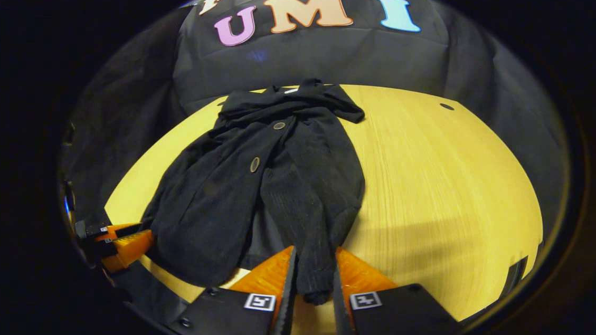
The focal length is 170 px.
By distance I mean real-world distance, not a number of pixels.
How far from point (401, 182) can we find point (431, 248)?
3.85 inches

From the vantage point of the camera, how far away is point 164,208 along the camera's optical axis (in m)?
0.196

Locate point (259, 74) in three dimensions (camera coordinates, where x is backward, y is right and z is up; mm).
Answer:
(-749, -195, 536)

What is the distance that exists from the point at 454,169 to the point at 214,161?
0.374m

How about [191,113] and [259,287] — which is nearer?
[259,287]

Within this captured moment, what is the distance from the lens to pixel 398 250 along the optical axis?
12.2 cm

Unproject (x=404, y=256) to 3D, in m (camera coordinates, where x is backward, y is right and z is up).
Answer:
(-0.115, 0.095, -0.087)

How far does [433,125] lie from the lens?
0.958 feet

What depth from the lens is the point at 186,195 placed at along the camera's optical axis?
21.0cm

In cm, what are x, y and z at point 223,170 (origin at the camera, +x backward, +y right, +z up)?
(-23.2, -10.6, -0.2)

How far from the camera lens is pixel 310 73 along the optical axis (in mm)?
679

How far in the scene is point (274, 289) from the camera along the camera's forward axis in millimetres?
73

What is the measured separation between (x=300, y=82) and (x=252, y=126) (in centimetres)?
56.3

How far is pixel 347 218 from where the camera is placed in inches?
5.63

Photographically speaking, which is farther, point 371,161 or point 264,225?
point 371,161

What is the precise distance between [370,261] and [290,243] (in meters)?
0.074

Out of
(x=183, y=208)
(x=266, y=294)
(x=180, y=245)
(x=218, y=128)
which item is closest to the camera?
(x=266, y=294)

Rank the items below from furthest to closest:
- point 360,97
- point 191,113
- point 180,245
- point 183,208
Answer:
point 191,113 → point 360,97 → point 183,208 → point 180,245

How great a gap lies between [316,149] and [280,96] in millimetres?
174

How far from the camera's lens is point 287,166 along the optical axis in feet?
0.712

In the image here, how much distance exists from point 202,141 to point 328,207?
0.261 metres

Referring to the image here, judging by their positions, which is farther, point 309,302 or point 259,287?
point 309,302

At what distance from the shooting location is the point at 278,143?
0.828 feet
